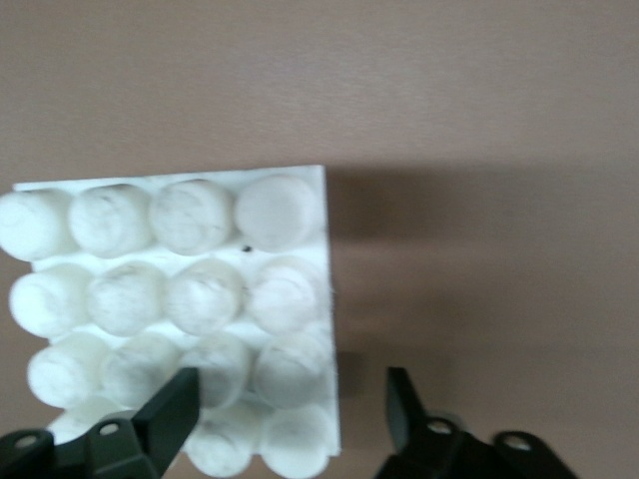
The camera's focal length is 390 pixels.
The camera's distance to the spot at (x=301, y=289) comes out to 13.0 cm.
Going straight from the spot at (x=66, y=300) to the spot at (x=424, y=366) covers 14.2 cm.
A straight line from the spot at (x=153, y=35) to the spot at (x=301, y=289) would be 10.8 cm long.
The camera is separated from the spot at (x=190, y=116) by 14.7 cm.
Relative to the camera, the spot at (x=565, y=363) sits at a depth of 15.2 cm.
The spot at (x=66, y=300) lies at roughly 14.2 cm from the camera.
